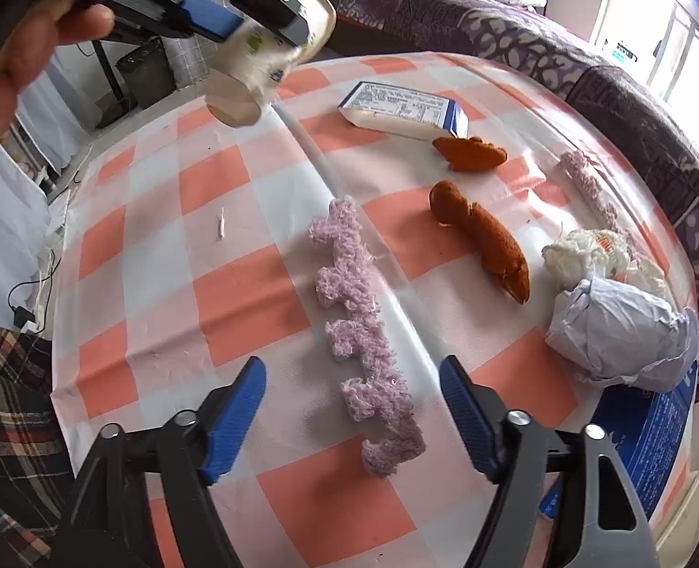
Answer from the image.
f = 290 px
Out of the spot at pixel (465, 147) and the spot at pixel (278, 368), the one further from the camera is the spot at pixel (465, 147).
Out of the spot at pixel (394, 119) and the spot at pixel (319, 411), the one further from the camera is the spot at pixel (394, 119).
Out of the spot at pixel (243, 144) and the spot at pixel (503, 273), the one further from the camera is the spot at pixel (243, 144).
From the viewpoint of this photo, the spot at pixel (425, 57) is 28.6 centimetres away.
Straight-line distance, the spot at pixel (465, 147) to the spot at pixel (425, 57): 23.6 centimetres.
